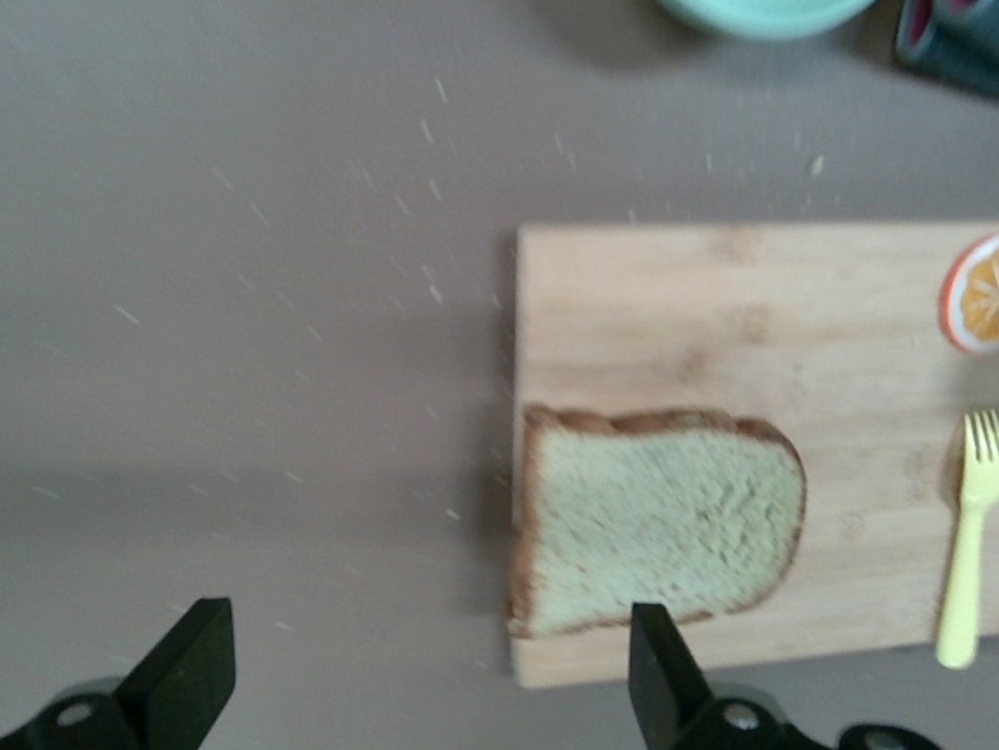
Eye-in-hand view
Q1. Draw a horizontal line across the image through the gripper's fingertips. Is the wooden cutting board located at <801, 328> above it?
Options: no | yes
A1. yes

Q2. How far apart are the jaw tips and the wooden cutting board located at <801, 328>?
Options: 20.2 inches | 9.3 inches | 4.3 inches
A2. 9.3 inches

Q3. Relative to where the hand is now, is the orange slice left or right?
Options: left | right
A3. right

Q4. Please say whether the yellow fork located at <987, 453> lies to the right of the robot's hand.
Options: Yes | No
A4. Yes

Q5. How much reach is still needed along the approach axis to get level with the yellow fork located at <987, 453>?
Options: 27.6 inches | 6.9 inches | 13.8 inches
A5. 6.9 inches

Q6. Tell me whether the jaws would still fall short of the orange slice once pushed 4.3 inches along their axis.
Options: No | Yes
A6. Yes

